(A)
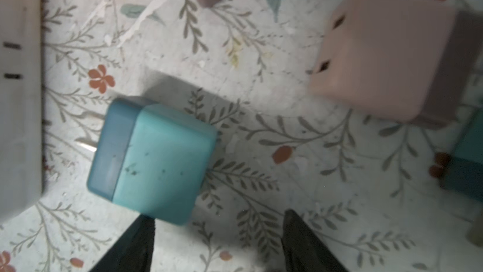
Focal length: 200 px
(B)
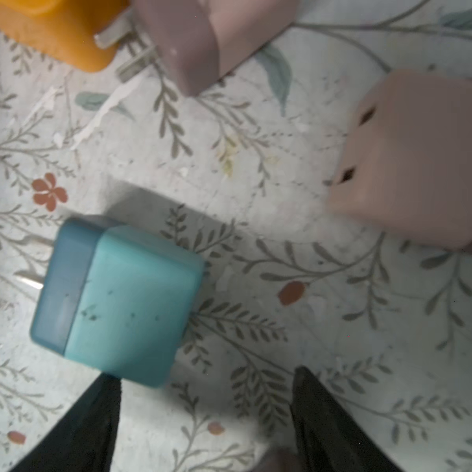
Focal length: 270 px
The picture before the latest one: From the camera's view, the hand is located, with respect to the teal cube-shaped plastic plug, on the right.
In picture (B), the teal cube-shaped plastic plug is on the left.
